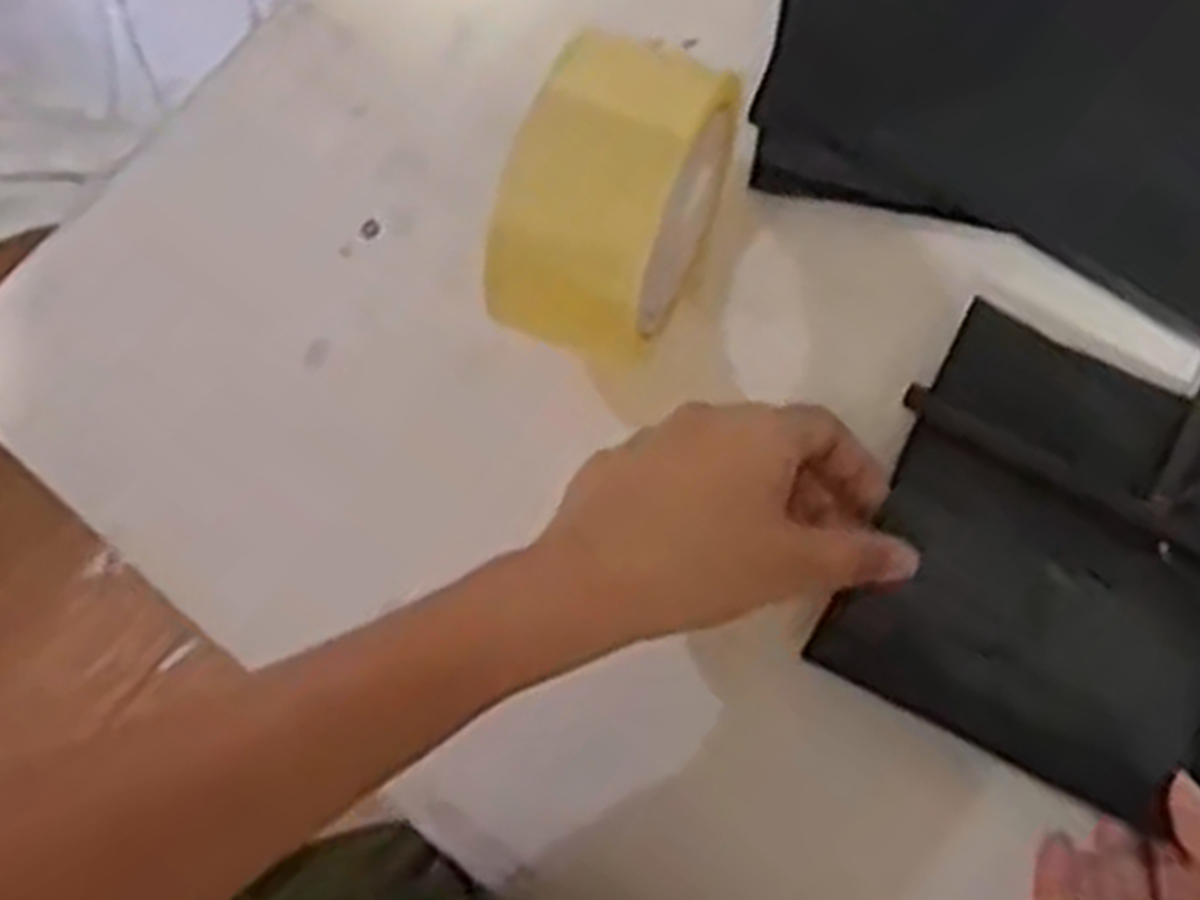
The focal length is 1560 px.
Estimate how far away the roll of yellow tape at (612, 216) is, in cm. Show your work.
Edges: (661, 42), (551, 343)
Actual size ≈ 10.3 cm
Size in the image = √((661 - 551)² + (343 - 42)²) = 320 px
Distance = focal length × actual size / size in the image = 1560 × 10.3 / 320 = 50.2 cm
